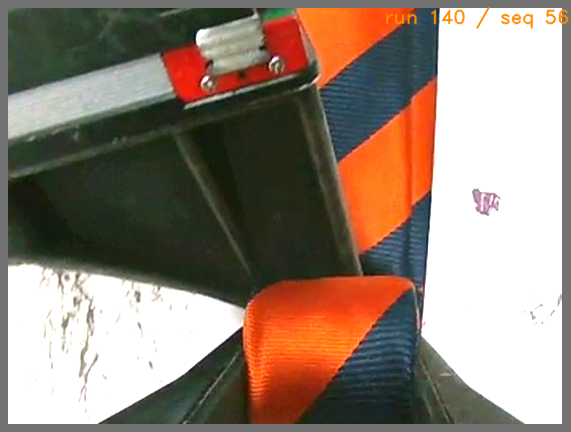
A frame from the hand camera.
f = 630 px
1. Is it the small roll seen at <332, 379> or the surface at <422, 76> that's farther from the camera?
the surface at <422, 76>
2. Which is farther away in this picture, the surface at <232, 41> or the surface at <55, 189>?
the surface at <55, 189>
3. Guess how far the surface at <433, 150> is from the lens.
17.7 centimetres
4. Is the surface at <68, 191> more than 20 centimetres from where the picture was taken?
no
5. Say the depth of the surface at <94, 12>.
8.5 centimetres
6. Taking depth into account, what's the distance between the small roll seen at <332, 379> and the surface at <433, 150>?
8.0 centimetres
